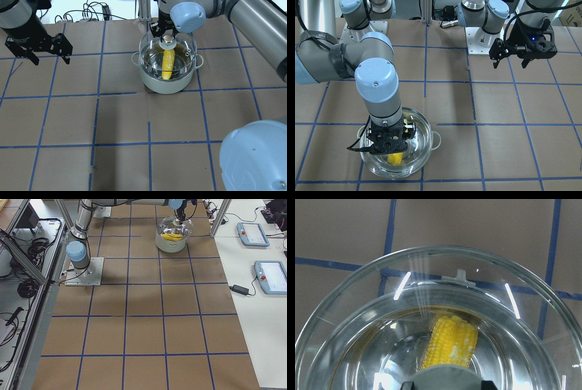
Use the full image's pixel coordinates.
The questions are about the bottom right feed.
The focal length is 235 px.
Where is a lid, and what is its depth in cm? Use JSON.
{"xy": [342, 339], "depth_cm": 20.6}
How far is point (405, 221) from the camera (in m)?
0.34
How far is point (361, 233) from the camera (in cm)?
33.8
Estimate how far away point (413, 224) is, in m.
0.34
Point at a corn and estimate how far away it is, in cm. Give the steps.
Position in the image: (451, 342)
Endpoints: (430, 339), (473, 353)
Apparent size = √((473 − 430)² + (353 − 339)²) = 45 px
True size ≈ 5.1 cm
Distance = focal length × true size ÷ apparent size = 235 × 5.1 ÷ 45 = 26.6 cm
